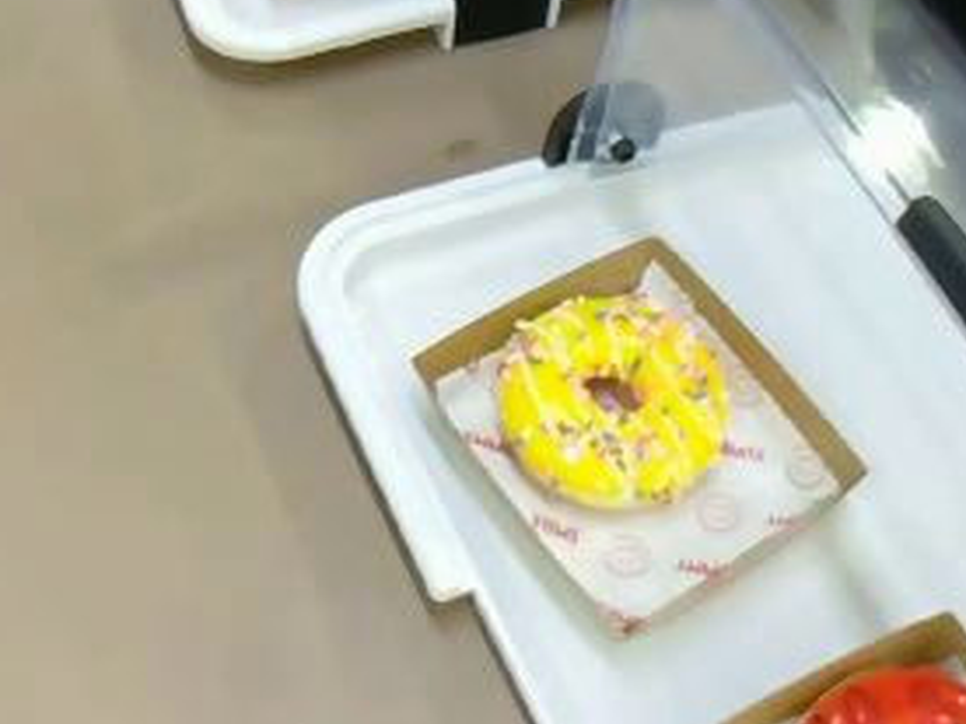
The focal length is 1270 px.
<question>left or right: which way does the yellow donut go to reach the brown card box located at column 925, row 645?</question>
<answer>Right</answer>
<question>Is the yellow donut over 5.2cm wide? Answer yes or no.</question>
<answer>Yes</answer>
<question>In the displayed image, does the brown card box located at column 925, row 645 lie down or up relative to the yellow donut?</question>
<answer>Down</answer>
